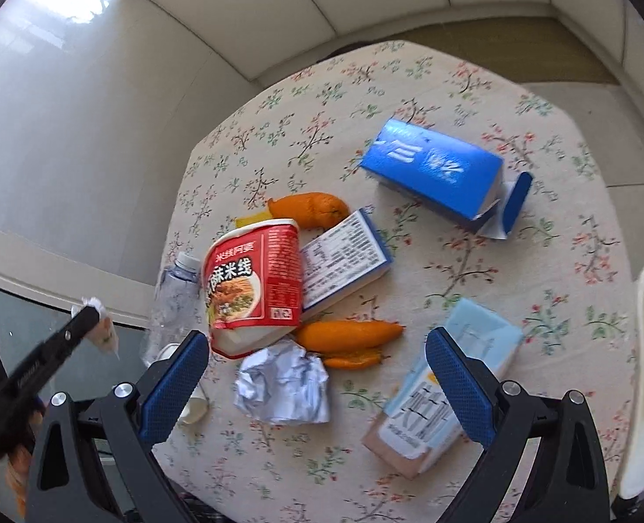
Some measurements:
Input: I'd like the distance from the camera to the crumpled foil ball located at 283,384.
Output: 18.3 cm from the camera.
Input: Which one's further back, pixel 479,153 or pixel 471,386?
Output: Pixel 479,153 lies farther out.
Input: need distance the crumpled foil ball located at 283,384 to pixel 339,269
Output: Looks like 10.0 cm.
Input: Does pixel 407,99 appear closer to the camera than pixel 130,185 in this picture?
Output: Yes
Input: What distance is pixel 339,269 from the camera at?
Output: Pixel 339,269 sits about 21.8 cm away.
